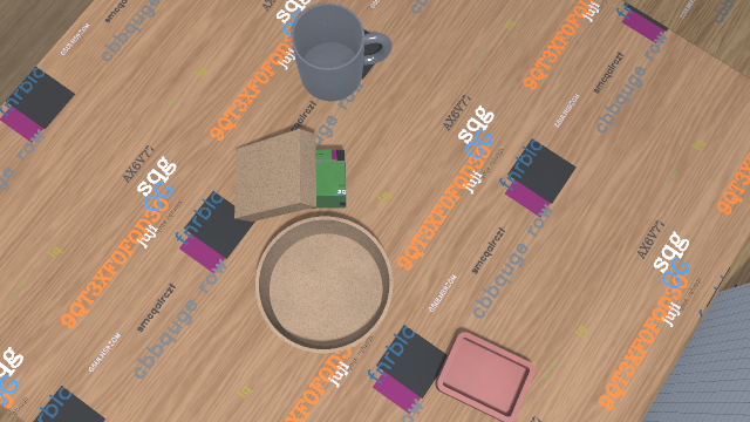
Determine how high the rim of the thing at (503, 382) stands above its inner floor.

~18 mm.

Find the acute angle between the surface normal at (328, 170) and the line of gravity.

~0°.

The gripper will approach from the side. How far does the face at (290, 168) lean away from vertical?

~50°.

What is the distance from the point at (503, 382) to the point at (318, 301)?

~196 mm.

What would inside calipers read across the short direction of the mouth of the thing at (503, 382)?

~50 mm.

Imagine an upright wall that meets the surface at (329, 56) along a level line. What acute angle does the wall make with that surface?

~90°.

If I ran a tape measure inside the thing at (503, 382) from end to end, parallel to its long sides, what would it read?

~70 mm.

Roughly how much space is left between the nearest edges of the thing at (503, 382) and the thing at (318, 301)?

~72 mm.

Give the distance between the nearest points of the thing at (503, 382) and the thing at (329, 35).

~271 mm.

